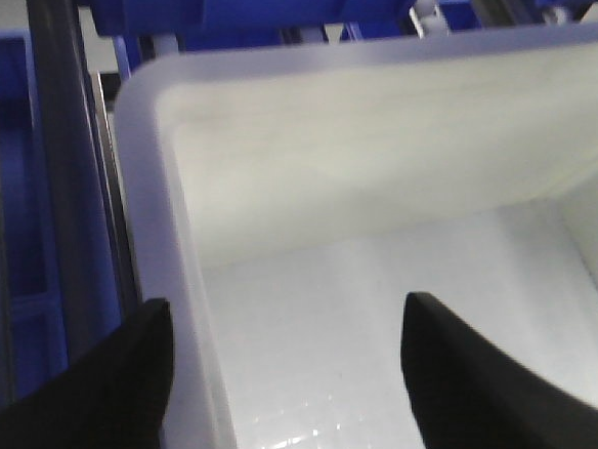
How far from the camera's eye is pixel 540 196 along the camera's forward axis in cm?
44.4

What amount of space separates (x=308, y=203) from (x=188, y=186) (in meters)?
0.09

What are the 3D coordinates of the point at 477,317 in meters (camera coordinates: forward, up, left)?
(0.402, -0.073, -0.140)

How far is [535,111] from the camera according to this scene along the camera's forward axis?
276 mm

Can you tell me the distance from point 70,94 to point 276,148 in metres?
0.22

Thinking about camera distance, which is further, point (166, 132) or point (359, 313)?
point (359, 313)

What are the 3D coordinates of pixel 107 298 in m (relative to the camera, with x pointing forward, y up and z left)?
(0.292, -0.043, 0.111)

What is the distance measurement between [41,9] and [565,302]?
0.49 metres

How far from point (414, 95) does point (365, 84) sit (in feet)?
0.11

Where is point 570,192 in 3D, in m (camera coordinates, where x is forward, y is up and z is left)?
(0.437, 0.028, -0.233)

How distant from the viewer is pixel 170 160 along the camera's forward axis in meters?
0.16

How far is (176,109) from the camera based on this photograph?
0.560 ft

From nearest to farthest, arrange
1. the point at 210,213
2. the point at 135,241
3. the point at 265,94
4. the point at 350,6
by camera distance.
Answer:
the point at 135,241 < the point at 265,94 < the point at 210,213 < the point at 350,6

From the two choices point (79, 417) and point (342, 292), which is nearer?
point (79, 417)

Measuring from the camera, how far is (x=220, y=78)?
0.567 ft

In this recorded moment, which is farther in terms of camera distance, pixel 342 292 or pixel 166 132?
pixel 342 292

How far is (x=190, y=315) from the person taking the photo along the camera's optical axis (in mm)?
148

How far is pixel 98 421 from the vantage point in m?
0.08

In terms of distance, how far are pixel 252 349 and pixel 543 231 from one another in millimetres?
278

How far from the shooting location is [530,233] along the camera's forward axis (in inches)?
17.57

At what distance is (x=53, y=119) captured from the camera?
353mm

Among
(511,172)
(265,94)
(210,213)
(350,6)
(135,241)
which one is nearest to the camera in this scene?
(135,241)

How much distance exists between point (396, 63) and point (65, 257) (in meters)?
0.22
